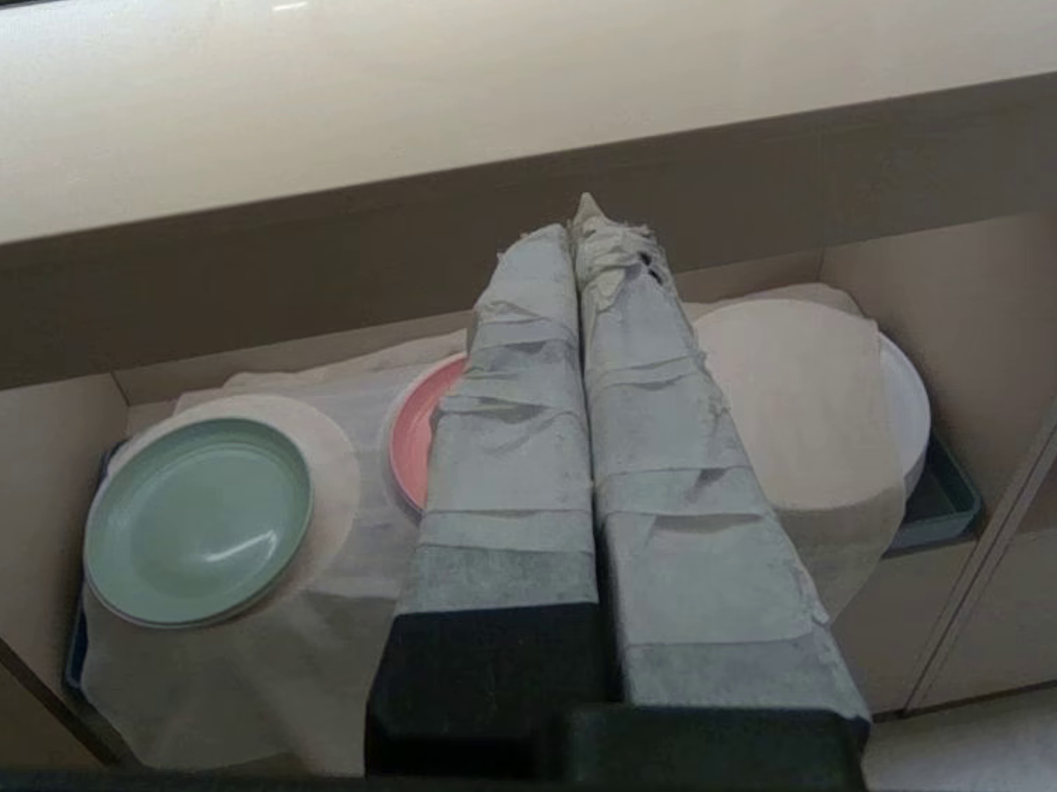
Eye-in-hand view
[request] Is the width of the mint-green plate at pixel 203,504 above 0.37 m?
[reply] Nope
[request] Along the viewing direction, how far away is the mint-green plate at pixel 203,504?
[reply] 0.766 m
